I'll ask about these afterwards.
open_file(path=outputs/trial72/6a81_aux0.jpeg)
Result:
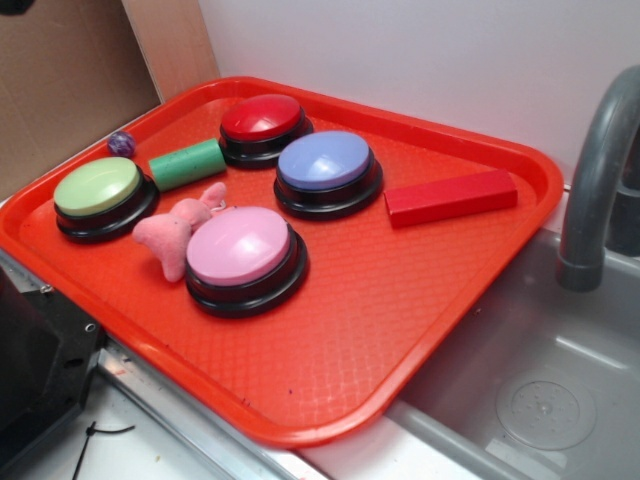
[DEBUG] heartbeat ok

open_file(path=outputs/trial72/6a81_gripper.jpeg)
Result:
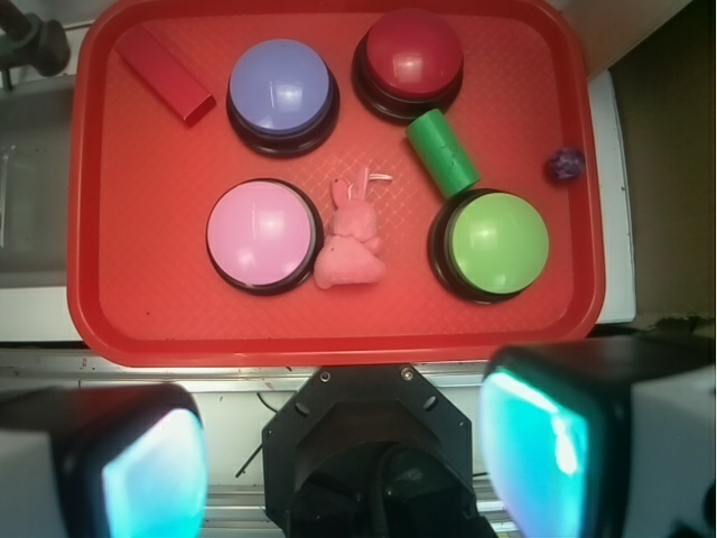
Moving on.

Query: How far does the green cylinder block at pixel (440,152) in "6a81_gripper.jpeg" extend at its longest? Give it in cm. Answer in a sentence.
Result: From one end to the other, the green cylinder block at pixel (440,152) in "6a81_gripper.jpeg" is roughly 6.1 cm.
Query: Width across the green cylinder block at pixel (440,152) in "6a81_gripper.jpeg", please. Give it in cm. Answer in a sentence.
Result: In reality, the green cylinder block at pixel (440,152) in "6a81_gripper.jpeg" is 2.8 cm wide.
